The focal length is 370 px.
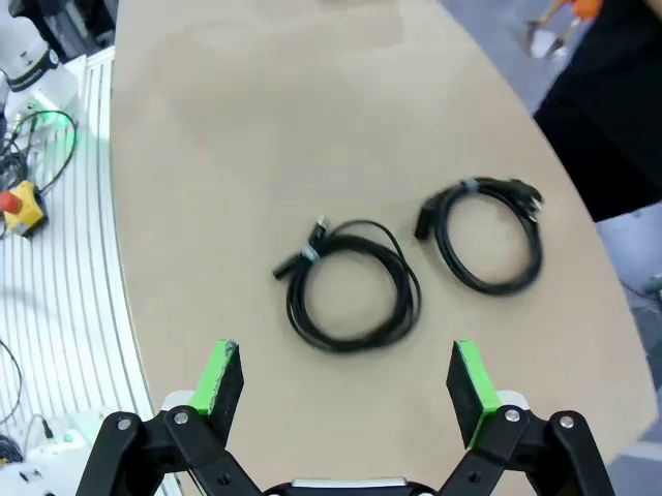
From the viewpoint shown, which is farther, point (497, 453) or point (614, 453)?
point (614, 453)

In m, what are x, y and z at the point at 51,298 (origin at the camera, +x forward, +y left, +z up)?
(0.532, 0.503, -0.073)

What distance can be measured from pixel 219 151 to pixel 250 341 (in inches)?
9.51

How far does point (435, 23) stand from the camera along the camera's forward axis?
1.792 ft

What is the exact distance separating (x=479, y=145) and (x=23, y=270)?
0.820 m

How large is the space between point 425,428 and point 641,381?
32.5cm

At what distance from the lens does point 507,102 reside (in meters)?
0.491

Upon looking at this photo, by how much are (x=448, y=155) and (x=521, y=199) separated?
110 mm

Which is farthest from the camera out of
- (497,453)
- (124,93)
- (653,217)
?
(653,217)

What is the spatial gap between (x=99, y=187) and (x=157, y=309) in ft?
1.217

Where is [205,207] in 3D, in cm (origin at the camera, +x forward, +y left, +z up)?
(42.6, 15.2, 6.0)

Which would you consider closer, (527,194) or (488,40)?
(527,194)

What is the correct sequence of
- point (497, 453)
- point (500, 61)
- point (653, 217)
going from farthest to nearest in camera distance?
point (500, 61) > point (653, 217) > point (497, 453)

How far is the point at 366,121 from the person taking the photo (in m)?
0.468

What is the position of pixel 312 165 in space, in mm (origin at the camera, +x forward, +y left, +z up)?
(445, 24, 111)

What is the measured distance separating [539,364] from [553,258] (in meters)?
0.134

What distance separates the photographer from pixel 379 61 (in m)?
0.506

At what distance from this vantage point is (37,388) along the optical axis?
48.4 centimetres

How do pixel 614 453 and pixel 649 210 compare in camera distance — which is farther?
pixel 649 210

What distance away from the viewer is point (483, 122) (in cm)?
47.5

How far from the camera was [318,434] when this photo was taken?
1.156 ft

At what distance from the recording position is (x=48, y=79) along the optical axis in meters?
0.564

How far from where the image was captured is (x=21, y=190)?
0.523 meters
